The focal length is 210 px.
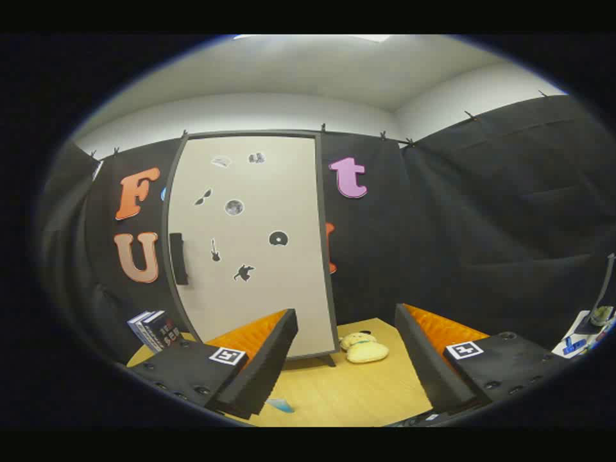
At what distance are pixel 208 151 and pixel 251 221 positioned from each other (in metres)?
0.263

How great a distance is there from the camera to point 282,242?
492mm

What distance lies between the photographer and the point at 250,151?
0.518 meters

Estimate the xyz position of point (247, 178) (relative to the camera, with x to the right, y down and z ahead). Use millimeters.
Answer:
(-156, -151, 500)

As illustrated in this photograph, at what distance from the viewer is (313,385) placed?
0.357 metres

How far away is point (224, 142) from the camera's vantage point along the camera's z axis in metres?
0.505

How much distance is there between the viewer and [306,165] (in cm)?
54.8

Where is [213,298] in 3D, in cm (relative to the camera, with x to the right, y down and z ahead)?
(-22.4, 17.1, 42.7)

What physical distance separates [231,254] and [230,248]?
0.65 inches

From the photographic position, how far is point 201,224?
17.68 inches

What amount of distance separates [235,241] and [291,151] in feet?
1.031

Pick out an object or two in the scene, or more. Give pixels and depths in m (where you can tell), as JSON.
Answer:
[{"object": "pale yellow plush toy", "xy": [366, 347]}, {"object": "tall cabinet", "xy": [251, 244], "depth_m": 0.473}, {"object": "dark handle", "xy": [179, 258], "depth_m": 0.393}, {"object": "wooden table", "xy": [344, 391], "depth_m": 0.319}]

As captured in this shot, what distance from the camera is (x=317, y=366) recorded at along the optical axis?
452mm

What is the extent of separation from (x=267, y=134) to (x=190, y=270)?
1.496ft

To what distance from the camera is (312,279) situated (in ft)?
1.620
